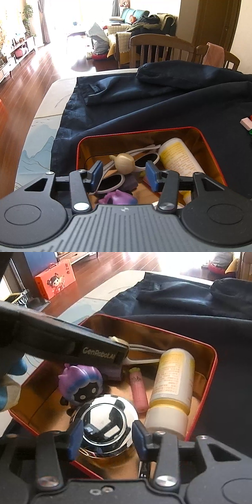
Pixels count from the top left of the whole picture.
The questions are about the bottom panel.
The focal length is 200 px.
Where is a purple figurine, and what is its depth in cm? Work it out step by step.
Pixel: (83, 384)
Opposite edges: (58, 384), (102, 387)
Size in the image = sqrt((102 - 58)**2 + (387 - 384)**2) = 44 px
True size ~ 5.1 cm
Depth = focal length * true size / size in the image = 200 * 5.1 / 44 = 23.2 cm
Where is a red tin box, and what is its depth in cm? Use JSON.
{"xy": [206, 350], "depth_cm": 21.1}
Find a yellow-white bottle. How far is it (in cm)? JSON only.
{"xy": [174, 382], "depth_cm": 19.7}
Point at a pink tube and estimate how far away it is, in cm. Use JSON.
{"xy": [139, 393], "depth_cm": 22.9}
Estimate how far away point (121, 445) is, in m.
0.163
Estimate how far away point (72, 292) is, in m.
2.041
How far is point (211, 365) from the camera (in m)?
0.211
